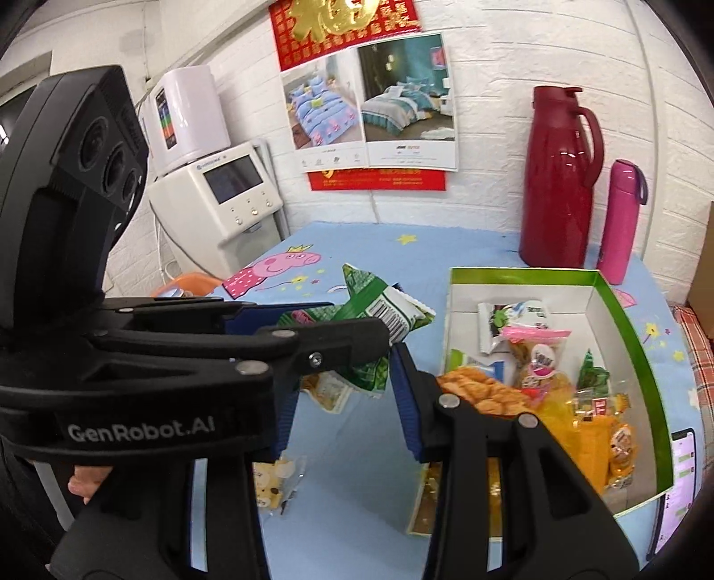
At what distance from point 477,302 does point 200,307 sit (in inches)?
12.31

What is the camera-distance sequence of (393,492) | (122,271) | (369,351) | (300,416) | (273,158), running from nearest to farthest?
(369,351) < (393,492) < (300,416) < (273,158) < (122,271)

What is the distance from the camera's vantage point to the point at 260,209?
0.706 m

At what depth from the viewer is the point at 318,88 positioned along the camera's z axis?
0.509m

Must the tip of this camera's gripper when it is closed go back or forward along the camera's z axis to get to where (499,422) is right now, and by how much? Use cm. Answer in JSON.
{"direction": "back", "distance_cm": 6.3}

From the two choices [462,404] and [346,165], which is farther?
[346,165]

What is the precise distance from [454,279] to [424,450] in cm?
27.8

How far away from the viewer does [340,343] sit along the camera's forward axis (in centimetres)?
9.1

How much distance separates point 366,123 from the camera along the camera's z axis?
511 mm

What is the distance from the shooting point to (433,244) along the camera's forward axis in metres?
0.518

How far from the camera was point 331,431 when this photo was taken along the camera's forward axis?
9.33 inches

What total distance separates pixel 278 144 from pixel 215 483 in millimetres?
779

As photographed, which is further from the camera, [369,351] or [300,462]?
[300,462]

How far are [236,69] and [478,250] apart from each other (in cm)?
81.2

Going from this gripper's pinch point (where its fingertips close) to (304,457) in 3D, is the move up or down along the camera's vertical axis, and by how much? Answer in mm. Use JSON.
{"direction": "down", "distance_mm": 128}

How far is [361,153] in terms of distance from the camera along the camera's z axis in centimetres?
55.6

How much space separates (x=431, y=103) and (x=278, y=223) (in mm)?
582

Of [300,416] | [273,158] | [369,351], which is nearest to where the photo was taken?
[369,351]

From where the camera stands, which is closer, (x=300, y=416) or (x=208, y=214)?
(x=300, y=416)

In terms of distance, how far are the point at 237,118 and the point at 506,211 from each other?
77.9cm

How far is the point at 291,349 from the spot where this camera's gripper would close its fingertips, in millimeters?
63

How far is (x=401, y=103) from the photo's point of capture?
449 mm

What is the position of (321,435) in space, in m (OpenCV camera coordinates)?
(-0.022, 0.150, 0.234)

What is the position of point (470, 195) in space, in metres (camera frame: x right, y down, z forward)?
(0.257, -0.174, 0.503)

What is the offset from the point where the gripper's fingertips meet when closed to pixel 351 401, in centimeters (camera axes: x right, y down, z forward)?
(0.6, 8.8, 13.5)

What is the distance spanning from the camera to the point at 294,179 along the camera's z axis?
0.722m

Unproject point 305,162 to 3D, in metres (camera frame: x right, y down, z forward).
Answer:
(-0.098, -0.299, 0.644)
